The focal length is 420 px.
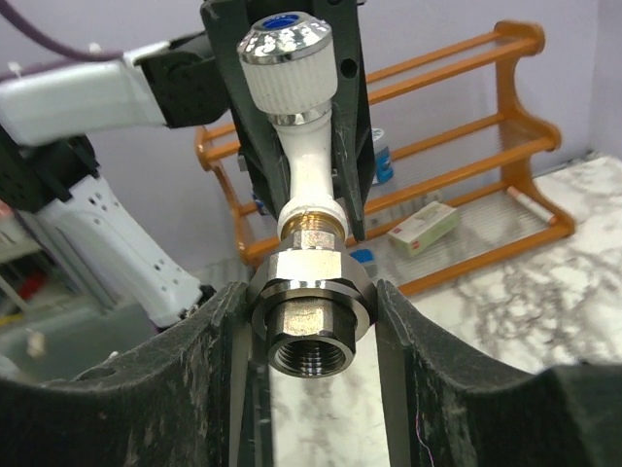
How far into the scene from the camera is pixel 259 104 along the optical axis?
176mm

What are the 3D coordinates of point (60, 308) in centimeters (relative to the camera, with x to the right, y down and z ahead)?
(-53.4, 16.1, 91.5)

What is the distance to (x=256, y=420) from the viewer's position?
1.822 feet

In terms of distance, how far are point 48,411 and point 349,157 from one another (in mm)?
160

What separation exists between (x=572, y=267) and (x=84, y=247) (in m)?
0.653

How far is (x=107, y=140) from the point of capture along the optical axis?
2.363 ft

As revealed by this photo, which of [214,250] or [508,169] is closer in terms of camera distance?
[508,169]

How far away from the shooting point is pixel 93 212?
46.9 cm

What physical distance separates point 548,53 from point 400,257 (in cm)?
46.1

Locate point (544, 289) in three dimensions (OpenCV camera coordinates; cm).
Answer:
(33.2, 7.9, 58.2)

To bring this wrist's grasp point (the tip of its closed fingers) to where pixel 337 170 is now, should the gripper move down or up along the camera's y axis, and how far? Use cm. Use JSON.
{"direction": "up", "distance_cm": 4.9}

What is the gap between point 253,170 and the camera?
243 millimetres

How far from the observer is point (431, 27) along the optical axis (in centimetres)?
69.6

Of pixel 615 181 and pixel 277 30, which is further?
pixel 615 181

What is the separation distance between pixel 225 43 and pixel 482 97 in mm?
693

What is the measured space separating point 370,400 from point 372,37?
55.8 cm

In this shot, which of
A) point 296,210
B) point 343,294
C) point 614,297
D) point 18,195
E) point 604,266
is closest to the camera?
point 343,294

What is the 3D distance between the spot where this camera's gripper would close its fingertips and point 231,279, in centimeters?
69.2

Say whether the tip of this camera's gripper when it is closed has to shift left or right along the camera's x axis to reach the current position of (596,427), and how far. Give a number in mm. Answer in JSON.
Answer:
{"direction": "right", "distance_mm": 20}

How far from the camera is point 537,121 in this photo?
0.613 metres

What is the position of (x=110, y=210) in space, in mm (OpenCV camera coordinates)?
(-227, -26, 485)

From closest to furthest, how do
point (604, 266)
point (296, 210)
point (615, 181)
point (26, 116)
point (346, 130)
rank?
point (296, 210), point (346, 130), point (26, 116), point (604, 266), point (615, 181)

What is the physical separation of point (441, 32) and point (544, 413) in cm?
78.1

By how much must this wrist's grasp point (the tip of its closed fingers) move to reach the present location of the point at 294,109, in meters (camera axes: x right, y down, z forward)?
(-0.007, -0.069, 0.020)

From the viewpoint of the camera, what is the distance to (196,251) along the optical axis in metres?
0.860

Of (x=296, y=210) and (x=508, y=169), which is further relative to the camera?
(x=508, y=169)

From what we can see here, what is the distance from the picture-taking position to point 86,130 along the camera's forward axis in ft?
1.278
